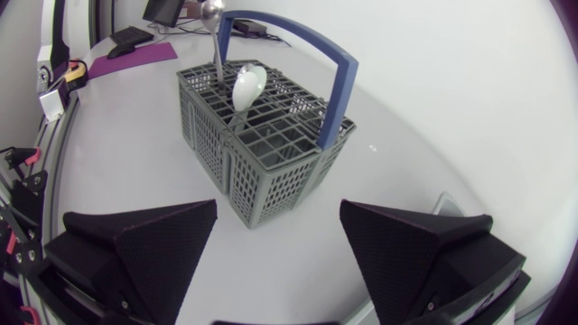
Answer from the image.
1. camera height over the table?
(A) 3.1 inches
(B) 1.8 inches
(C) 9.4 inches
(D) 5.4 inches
C
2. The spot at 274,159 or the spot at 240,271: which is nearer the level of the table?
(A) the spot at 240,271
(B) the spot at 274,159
A
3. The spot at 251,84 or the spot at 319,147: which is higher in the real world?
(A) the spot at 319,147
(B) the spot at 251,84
B
